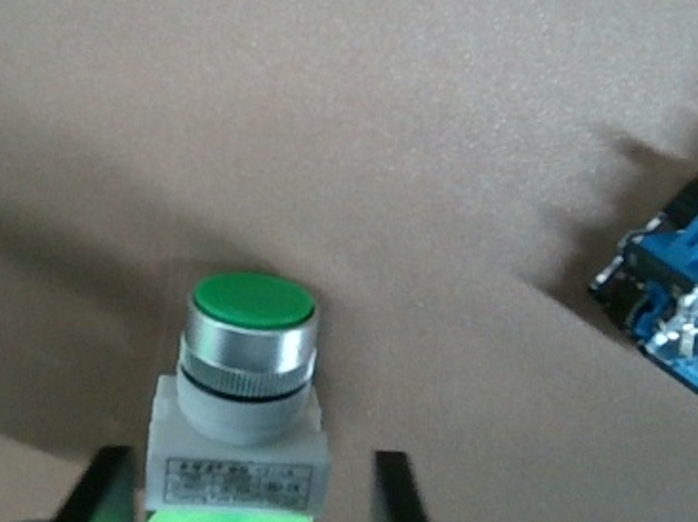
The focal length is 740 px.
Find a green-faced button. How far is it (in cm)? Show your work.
Pixel: (241, 298)
Edges: (195, 301), (311, 301)
Size in pixels = 311 - 195 = 116 px
Real size ≈ 2.3 cm
Distance from the camera = focal length * real size / size in pixels = 740 * 2.3 / 116 = 14.7 cm
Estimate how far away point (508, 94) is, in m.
0.152
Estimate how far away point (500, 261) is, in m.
0.165
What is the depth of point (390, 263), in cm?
16.3
